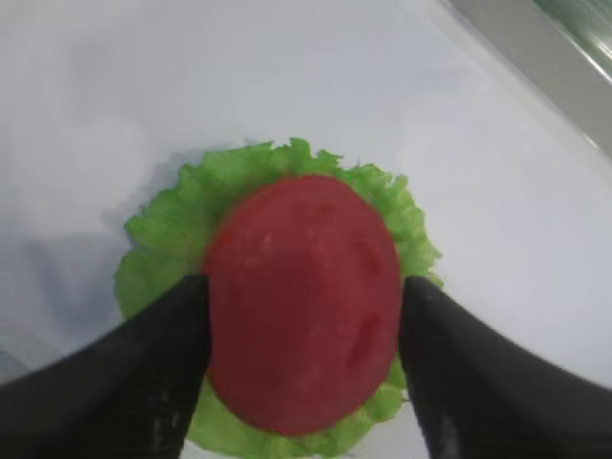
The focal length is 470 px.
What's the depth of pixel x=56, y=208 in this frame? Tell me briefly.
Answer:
Pixel x=56, y=208 is at a depth of 0.177 m.
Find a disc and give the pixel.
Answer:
x=300, y=305
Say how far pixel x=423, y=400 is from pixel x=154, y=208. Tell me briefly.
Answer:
The segment joining pixel x=423, y=400 and pixel x=154, y=208 has a length of 0.107 m.
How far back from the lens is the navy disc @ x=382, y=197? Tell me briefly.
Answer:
I can't tell, because I don't see any navy disc.
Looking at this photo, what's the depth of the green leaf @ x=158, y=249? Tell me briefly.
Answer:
The range from the camera to the green leaf @ x=158, y=249 is 0.164 m.
